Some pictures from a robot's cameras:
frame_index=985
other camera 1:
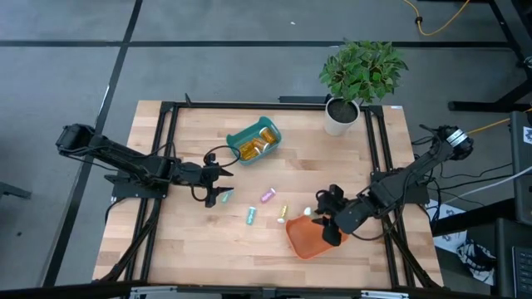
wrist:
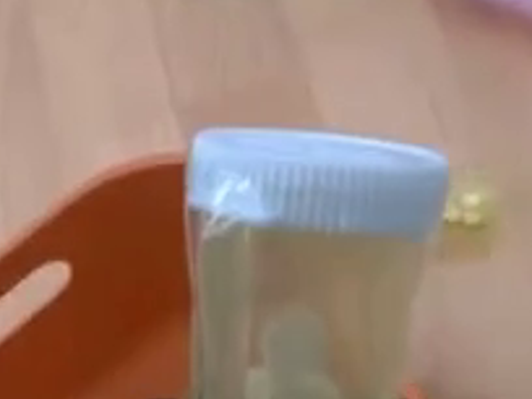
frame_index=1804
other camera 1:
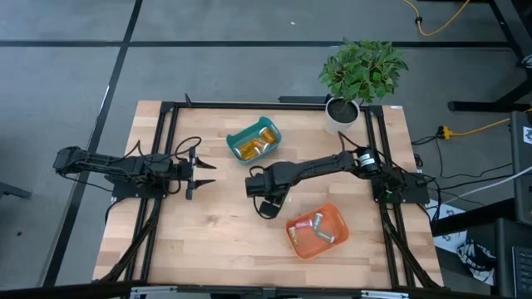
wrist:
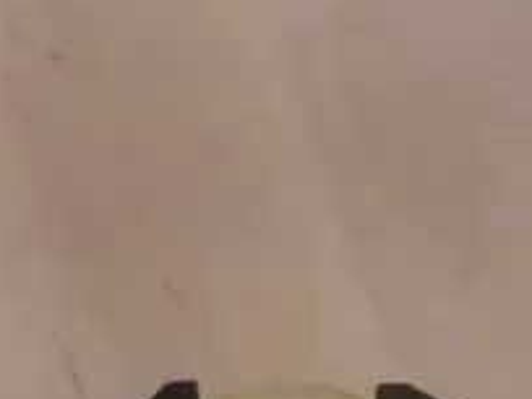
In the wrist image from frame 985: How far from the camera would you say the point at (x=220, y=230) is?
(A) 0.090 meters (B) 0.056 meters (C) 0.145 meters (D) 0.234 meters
A
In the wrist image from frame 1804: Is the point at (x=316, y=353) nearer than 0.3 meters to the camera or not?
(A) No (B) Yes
B
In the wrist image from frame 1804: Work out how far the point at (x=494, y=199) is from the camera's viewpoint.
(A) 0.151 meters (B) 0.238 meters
A
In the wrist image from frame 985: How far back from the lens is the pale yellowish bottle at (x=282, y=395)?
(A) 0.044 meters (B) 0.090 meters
B
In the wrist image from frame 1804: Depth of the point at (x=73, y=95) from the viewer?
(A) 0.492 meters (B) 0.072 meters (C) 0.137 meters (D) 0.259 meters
C
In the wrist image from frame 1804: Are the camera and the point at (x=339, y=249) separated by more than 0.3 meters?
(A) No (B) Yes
A
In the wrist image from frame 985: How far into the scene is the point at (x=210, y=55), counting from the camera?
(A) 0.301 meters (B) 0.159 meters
A
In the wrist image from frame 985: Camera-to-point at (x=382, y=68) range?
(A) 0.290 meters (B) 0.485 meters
A
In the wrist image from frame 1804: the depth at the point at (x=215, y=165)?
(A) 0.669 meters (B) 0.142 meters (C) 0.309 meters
B
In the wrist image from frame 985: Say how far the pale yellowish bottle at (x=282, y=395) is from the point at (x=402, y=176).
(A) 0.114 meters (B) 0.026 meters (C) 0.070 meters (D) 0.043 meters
B
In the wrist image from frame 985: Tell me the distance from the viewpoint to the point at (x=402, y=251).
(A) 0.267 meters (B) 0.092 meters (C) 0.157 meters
B
